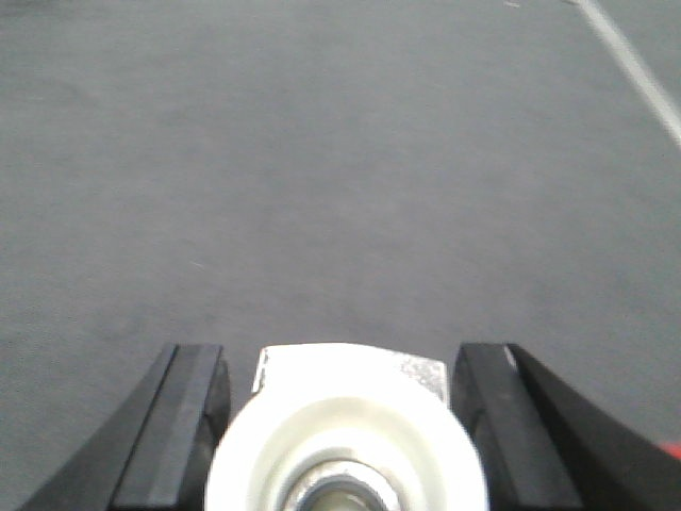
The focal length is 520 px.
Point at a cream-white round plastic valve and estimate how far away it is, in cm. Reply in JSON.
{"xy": [346, 428], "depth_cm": 9.5}
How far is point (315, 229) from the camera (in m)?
0.489
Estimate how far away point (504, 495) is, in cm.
7.5
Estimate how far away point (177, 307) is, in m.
0.423
